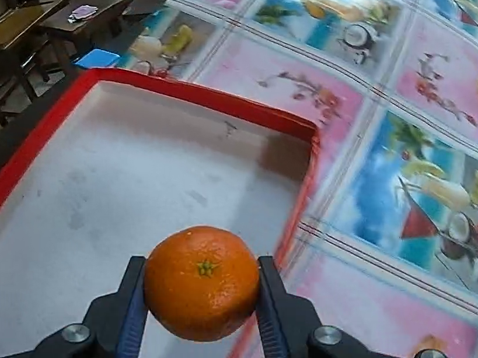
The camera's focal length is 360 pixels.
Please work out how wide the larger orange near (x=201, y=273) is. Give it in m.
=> 0.033m
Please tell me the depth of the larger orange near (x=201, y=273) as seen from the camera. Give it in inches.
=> 3.7in
